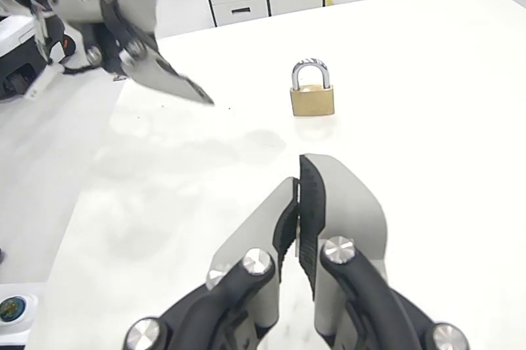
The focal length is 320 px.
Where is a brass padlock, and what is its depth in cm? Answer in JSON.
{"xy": [312, 100], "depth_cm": 32.8}
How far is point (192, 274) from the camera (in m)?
0.234
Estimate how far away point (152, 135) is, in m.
0.358
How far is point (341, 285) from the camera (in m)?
0.080
